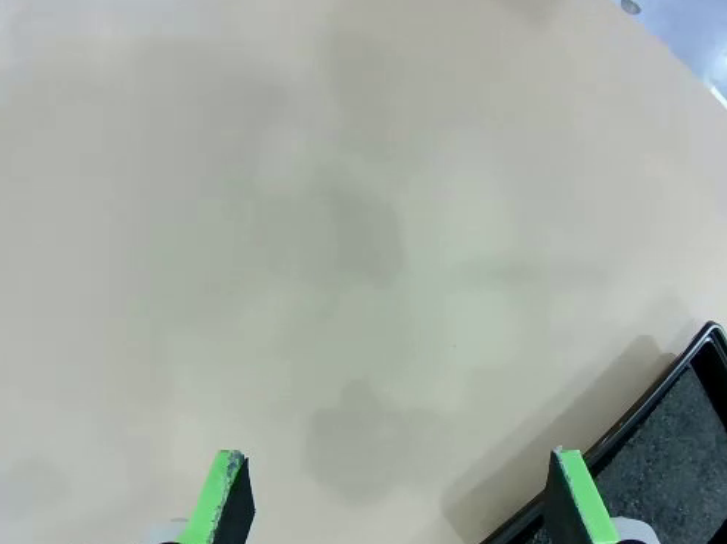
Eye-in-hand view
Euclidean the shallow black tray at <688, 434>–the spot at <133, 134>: 352 mm
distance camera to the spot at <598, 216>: 286 mm
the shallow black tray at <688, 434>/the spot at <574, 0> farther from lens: the spot at <574, 0>
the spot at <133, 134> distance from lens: 261 mm
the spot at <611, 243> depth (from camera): 284 mm
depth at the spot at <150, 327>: 242 mm
